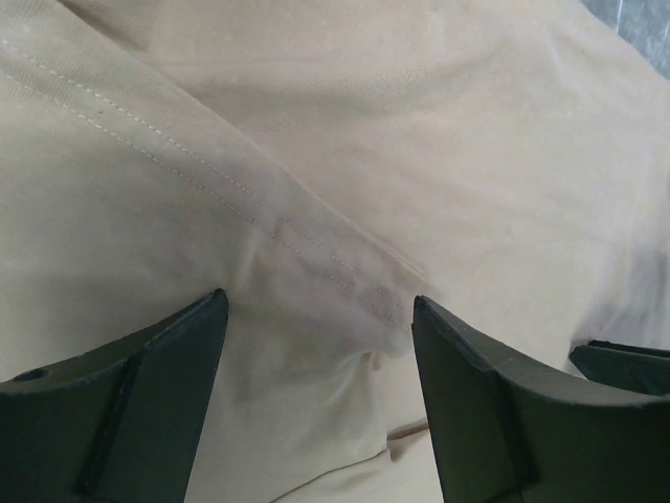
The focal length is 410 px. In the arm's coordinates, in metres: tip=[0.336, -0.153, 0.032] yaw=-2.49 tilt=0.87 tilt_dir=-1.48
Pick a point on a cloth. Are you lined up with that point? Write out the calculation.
Cloth: at (329, 161)
Where the gripper would land if it went straight down: (295, 291)
Error right in the picture ≈ 0.017 m
Error up in the picture ≈ 0.051 m
Picture right, in the arm's axes = (cos(yaw), sin(yaw)) = (cos(-2.49), sin(-2.49)) = (-0.795, -0.606)
Picture up, in the arm's axes = (-sin(yaw), cos(yaw)) = (0.606, -0.795)
Move = error right × picture right + error up × picture up = 0.017 × (-0.795, -0.606) + 0.051 × (0.606, -0.795) = (0.017, -0.051) m
New position = tip + move = (0.336, -0.153) + (0.017, -0.051) = (0.353, -0.204) m
Distance to move = √(0.017² + (-0.051)²) = 0.054 m
Lined up (within 0.02 m)? 0.054 ≥ 0.02, so no
